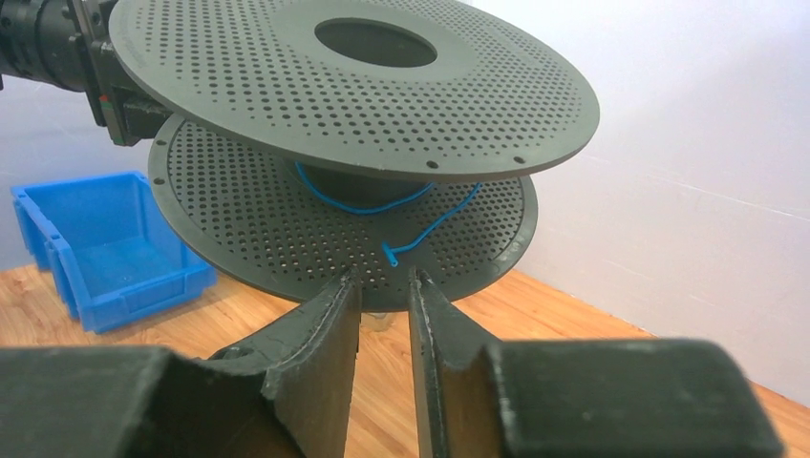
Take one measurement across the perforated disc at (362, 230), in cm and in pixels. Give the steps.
True span ≈ 15.5 cm
Endpoints: (154, 193), (519, 258)
Span in pixels = √((519 − 154)² + (258 − 193)²) = 371 px
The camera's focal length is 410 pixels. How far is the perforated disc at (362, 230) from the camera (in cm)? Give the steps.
Depth = focal length × true span ÷ span in pixels = 410 × 15.5 ÷ 371 = 17.1 cm
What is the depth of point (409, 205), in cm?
18.4
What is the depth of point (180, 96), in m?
0.110
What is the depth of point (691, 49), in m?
0.528
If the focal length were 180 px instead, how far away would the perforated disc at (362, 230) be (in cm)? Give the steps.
Depth = focal length × true span ÷ span in pixels = 180 × 15.5 ÷ 371 = 7.5 cm
